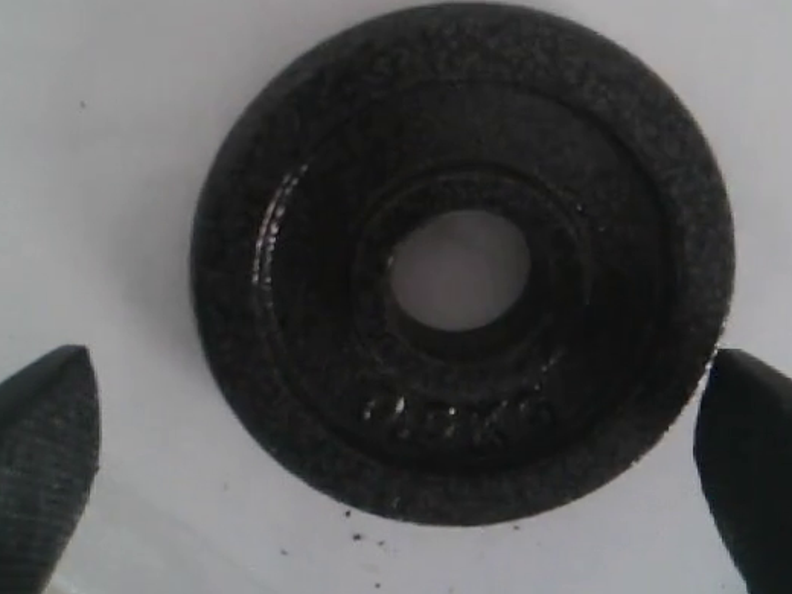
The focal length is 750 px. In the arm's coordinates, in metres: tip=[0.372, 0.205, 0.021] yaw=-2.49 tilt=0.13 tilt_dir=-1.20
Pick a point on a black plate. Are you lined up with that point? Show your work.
Black plate: pixel (305, 262)
Spot straight below the gripper: (406, 387)
Gap right in the picture: about -0.016 m
Gap up in the picture: about 0.021 m
Picture right, in the arm's axes = (cos(yaw), sin(yaw)) = (cos(-2.49), sin(-2.49)) = (-0.795, -0.606)
Picture up, in the arm's axes = (-sin(yaw), cos(yaw)) = (0.606, -0.795)
Move = gap right * picture right + gap up * picture up = -0.016 * (-0.795, -0.606) + 0.021 * (0.606, -0.795) = (0.025, -0.007) m
Target = tip + move = (0.372, 0.205) + (0.025, -0.007) = (0.397, 0.198) m
Distance to move = sqrt(0.025^2 + (-0.007)^2) = 0.026 m
Lined up (within 0.02 m)? 0.026 >= 0.02, so no
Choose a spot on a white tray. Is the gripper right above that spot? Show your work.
White tray: pixel (78, 20)
Spot straight below the gripper: (406, 387)
Gap right in the picture: about -0.054 m
Gap up in the picture: about 0.058 m
Picture right, in the arm's axes = (cos(yaw), sin(yaw)) = (cos(-2.49), sin(-2.49)) = (-0.795, -0.606)
Picture up, in the arm's axes = (-sin(yaw), cos(yaw)) = (0.606, -0.795)
Move = gap right * picture right + gap up * picture up = -0.054 * (-0.795, -0.606) + 0.058 * (0.606, -0.795) = (0.078, -0.013) m
Target = tip + move = (0.372, 0.205) + (0.078, -0.013) = (0.450, 0.192) m
Distance to move = sqrt(0.078^2 + (-0.013)^2) = 0.079 m
Lined up (within 0.02 m)? 0.079 >= 0.02, so no
